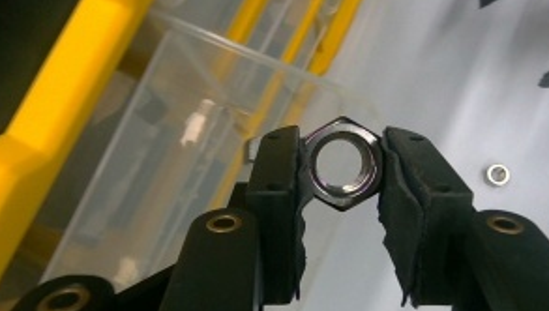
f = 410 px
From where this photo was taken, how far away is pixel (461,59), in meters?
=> 0.424m.
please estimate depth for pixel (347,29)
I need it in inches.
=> 17.4in.
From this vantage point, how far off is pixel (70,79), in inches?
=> 5.2in.
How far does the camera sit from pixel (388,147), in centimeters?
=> 10.6cm.
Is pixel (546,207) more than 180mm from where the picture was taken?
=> Yep.
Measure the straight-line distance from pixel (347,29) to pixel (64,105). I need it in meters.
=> 0.362m.
